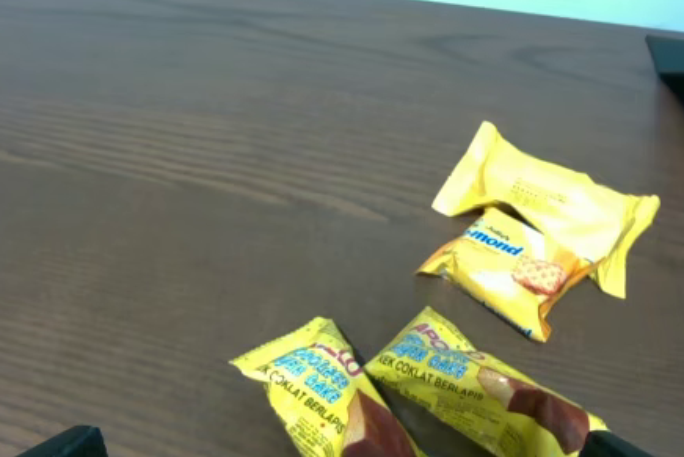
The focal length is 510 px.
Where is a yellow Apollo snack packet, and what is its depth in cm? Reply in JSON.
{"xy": [590, 217], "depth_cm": 27.9}
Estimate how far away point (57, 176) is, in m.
0.334
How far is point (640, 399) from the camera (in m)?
0.241
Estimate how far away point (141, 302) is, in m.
0.269
